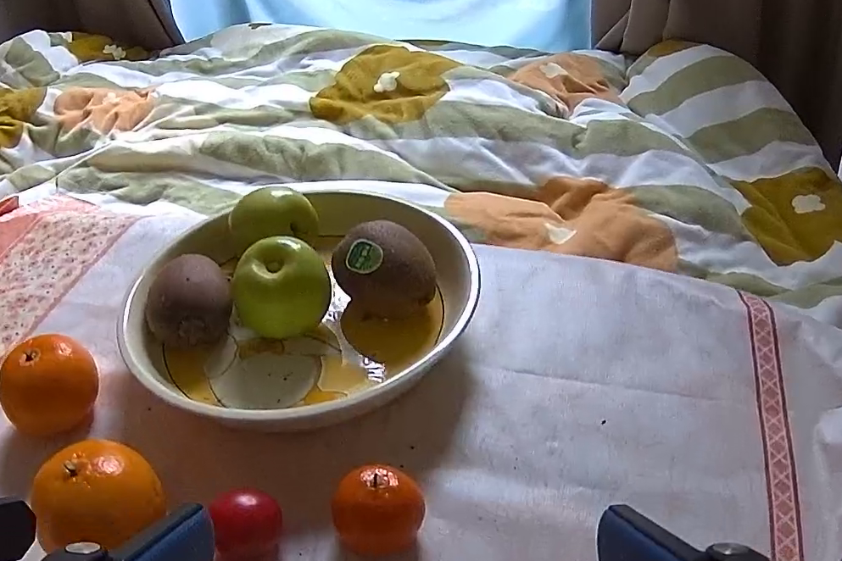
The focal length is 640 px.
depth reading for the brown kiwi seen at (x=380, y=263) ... 13.0 inches
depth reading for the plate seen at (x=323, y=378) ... 12.7 inches
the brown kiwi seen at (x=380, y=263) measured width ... 1.9 inches
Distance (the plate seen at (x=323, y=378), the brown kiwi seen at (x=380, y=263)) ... 2.6 inches
